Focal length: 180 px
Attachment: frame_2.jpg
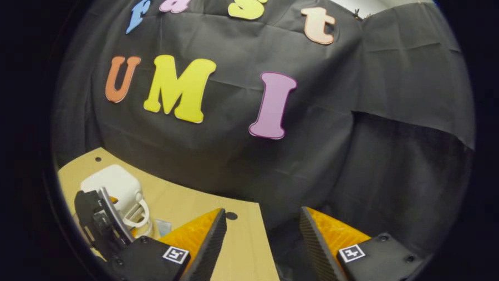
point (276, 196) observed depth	86.0 cm
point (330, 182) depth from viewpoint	86.4 cm
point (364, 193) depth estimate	68.2 cm
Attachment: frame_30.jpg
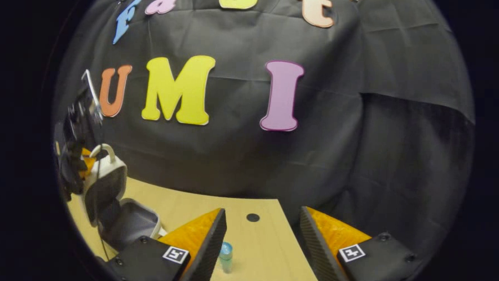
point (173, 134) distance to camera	71.9 cm
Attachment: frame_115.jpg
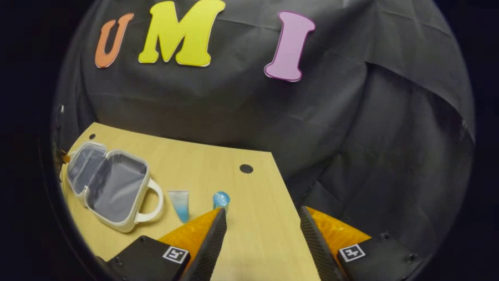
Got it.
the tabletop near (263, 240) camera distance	40.8 cm
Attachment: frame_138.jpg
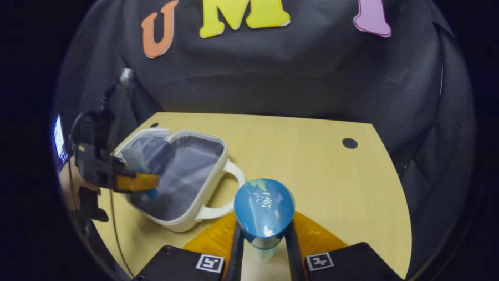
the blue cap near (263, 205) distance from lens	9.7 cm
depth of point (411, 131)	57.3 cm
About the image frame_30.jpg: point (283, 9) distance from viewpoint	61.6 cm
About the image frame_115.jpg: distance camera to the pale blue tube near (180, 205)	35.7 cm
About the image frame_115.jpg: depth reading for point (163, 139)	76.3 cm
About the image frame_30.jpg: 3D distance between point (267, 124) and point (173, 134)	39.5 cm
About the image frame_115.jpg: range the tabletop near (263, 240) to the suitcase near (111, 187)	47.0 cm
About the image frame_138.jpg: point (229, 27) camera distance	55.2 cm
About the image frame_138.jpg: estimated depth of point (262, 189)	10.4 cm
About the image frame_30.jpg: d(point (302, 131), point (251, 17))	61.7 cm
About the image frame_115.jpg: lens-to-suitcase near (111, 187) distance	40.7 cm
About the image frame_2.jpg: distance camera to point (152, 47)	70.2 cm
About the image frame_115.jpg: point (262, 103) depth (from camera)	74.7 cm
